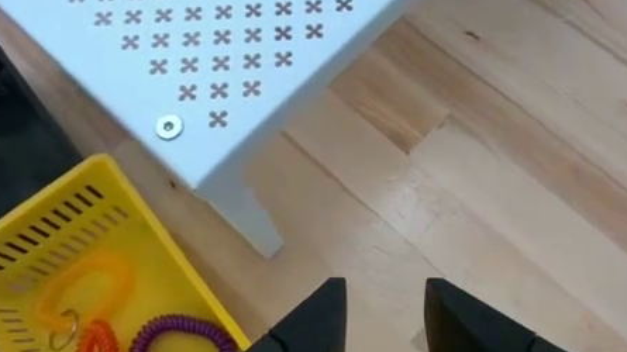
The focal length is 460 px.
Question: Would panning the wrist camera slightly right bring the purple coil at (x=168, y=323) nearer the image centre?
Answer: No.

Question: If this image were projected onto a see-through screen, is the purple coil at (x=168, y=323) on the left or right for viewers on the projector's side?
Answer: Left.

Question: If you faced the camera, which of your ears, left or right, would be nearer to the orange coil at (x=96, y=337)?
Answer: Right.

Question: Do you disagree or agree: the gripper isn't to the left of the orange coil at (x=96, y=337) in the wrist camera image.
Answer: Agree.

